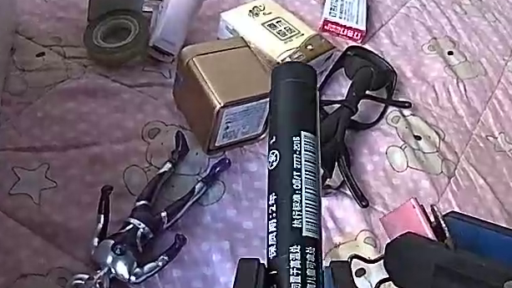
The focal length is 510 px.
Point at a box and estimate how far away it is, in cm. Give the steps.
Pixel: (220, 87)
Edges: (214, 41), (231, 146)
Apparent size = sqrt((231 - 214)^2 + (146 - 41)^2) = 106 px
Physical size ≈ 6.6 cm
Depth = focal length * physical size / apparent size = 510 * 6.6 / 106 = 31.8 cm
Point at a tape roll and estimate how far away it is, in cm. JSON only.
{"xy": [114, 37], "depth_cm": 34.5}
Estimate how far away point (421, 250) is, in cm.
14.5
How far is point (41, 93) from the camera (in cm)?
30.7
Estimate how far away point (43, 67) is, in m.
0.32
